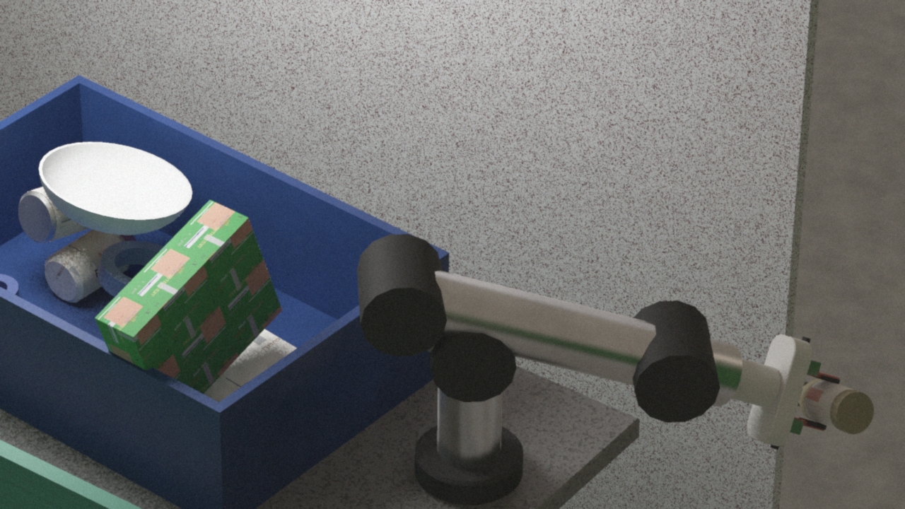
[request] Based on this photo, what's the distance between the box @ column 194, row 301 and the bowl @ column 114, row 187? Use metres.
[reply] 0.40 m
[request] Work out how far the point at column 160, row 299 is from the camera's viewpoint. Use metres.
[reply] 4.18 m
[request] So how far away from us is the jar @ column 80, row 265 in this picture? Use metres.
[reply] 4.54 m
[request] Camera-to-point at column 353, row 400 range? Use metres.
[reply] 4.34 m
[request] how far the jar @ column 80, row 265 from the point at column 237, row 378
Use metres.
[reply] 0.31 m
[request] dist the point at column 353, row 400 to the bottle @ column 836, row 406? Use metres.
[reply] 0.56 m
